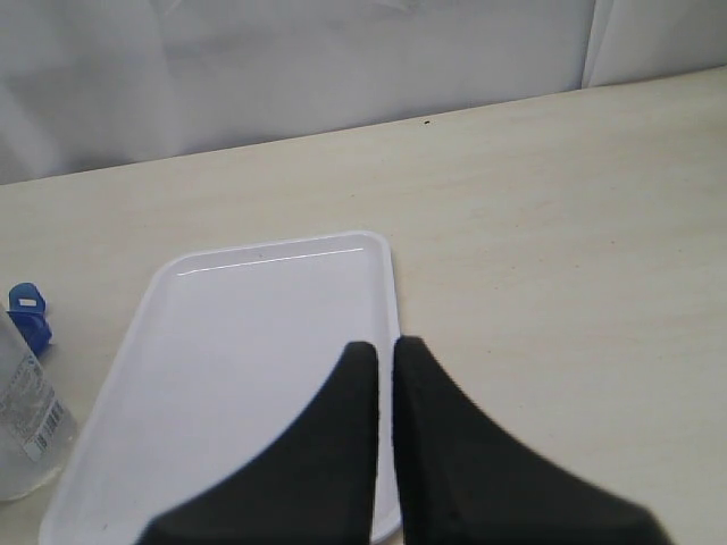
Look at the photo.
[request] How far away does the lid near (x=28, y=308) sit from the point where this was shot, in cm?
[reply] roughly 42.6 cm
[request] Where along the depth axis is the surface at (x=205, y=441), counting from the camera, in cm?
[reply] roughly 32.7 cm
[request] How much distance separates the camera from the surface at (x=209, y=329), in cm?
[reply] roughly 40.7 cm
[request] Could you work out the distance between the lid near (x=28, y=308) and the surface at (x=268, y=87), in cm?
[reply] roughly 34.1 cm
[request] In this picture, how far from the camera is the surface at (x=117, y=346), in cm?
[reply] roughly 40.7 cm
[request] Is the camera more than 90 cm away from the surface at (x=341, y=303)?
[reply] no
